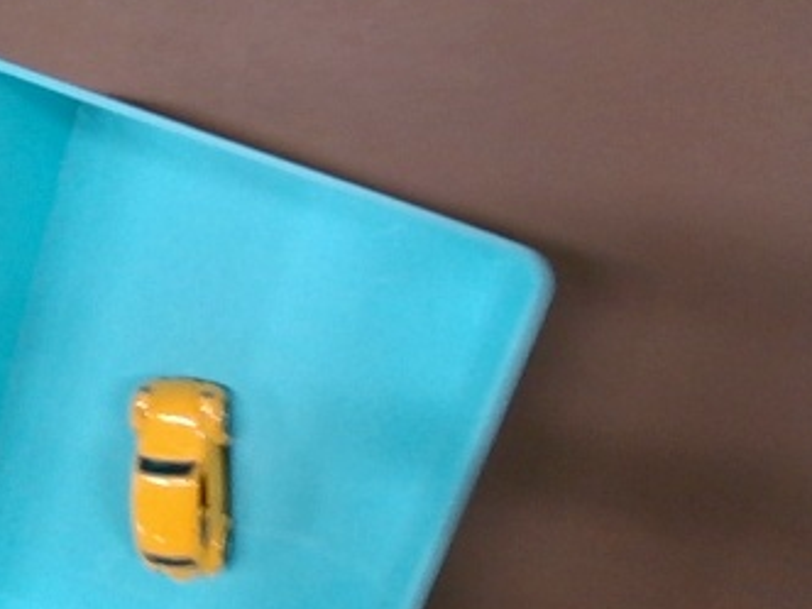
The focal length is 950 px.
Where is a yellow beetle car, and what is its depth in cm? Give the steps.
Location: (177, 412)
Edge pixels: (179, 377), (179, 578)
Size in pixels = 578 - 377 = 201 px
Real size ≈ 10.2 cm
Depth = focal length · real size / size in pixels = 950 · 10.2 / 201 = 48.2 cm
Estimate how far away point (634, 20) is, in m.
0.42
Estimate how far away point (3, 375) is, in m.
0.50
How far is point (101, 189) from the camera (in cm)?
47.3
